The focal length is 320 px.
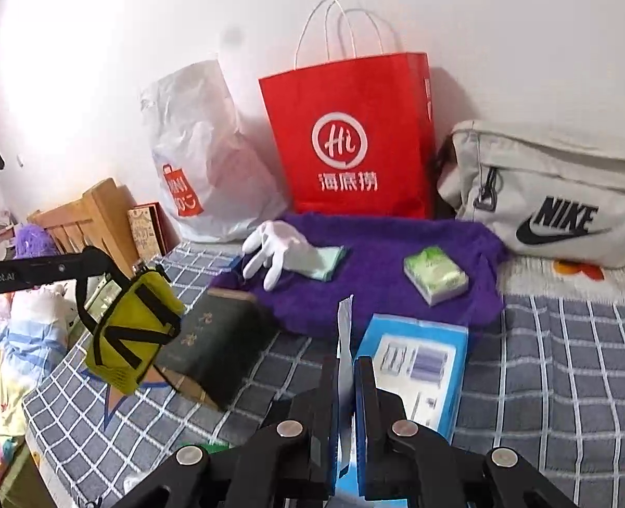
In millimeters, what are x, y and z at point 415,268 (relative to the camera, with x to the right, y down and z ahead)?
(121, 17, 367)

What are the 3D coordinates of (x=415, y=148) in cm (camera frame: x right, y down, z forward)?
(13.4, -14.5, 40.0)

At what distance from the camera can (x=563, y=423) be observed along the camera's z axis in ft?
0.595

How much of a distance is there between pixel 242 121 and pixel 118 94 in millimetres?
467

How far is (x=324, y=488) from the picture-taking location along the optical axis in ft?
0.201

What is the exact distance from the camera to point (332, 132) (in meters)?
0.437

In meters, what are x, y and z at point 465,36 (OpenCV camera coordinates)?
(0.219, -0.343, 0.367)

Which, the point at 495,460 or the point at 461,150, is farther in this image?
the point at 461,150

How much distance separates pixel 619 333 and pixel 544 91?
36.9 centimetres

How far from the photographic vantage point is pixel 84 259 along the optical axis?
18.6cm

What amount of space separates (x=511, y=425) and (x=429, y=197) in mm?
339

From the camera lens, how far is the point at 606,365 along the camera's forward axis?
210mm

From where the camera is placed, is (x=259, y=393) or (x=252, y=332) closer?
(x=259, y=393)

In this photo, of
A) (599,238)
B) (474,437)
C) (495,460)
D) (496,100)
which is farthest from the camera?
(496,100)

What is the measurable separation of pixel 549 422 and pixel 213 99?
57.5 centimetres

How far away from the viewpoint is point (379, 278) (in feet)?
1.331

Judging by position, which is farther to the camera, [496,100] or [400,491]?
[496,100]

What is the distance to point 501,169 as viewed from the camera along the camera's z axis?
0.354m

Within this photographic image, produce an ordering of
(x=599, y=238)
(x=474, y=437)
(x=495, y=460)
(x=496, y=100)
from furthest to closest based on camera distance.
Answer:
(x=496, y=100) → (x=599, y=238) → (x=474, y=437) → (x=495, y=460)

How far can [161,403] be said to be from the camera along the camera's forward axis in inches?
12.46

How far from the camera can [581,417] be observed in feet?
0.584

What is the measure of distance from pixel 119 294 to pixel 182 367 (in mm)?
100

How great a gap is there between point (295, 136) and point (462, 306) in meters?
0.340
